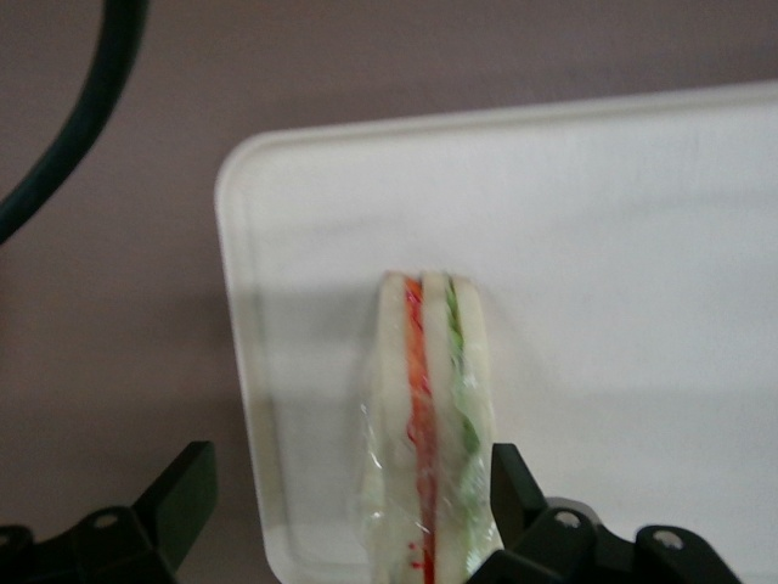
Input: What is the two-direction offset between the gripper axis and the sandwich at (433, 425) (inches)? Roughly is fine. Count right and down as positive.
Output: (+1, +0)
Input: What is the two-direction offset between the gripper axis and the cream tray at (607, 231) (inches)? Roughly is fine. Positive means right and down.
Output: (+5, -3)
Input: From the fingertips, how far forward (along the gripper axis) is the cream tray at (607, 231) (inches)? Roughly is fine.
Output: 3
Input: Estimate depth: the sandwich at (433, 425). I need it in inches. Roughly is fine.
Output: 7
